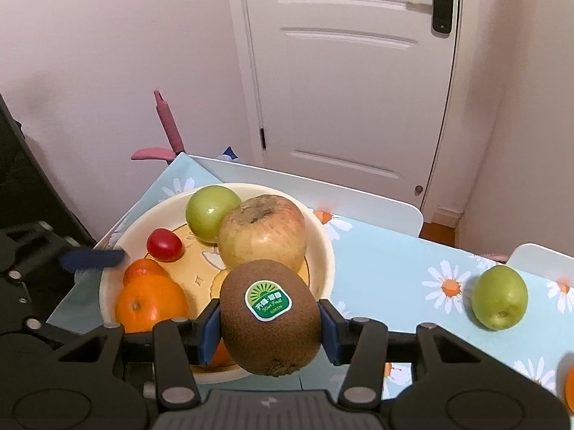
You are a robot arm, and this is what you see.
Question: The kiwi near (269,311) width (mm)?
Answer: 41 mm, roughly.

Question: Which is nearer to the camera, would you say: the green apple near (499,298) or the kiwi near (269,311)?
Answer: Should be the kiwi.

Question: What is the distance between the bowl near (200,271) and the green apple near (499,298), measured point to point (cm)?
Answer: Approximately 25.7 cm.

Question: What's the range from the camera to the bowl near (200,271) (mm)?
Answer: It's about 277 mm away.

